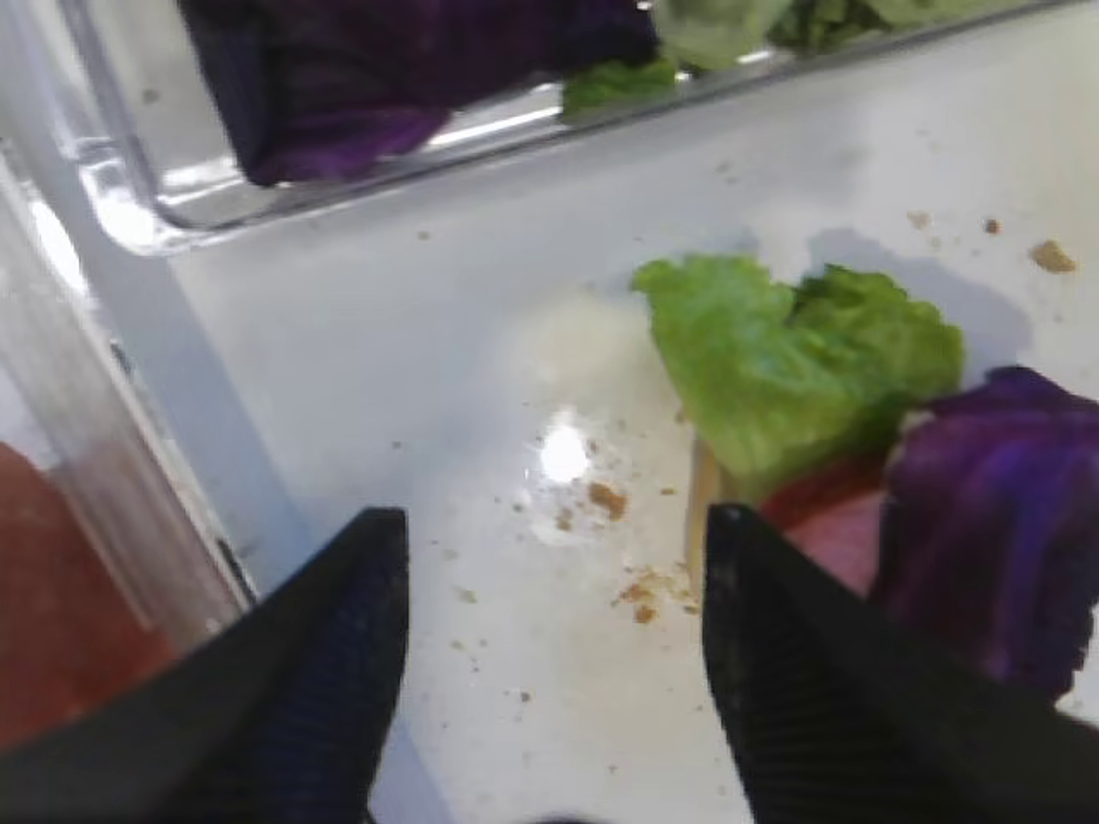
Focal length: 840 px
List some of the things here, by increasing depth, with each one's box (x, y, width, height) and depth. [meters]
1. purple cabbage leaf: [871, 367, 228, 333], 0.160 m
2. pink ham slice: [761, 458, 123, 139], 0.173 m
3. green lettuce leaf: [634, 256, 331, 247], 0.176 m
4. purple cabbage leaf: [180, 0, 476, 185], 0.179 m
5. green lettuce leaf: [562, 58, 116, 60], 0.189 m
6. clear plastic tray: [0, 0, 1072, 254], 0.191 m
7. clear plastic tray: [0, 148, 249, 602], 0.199 m

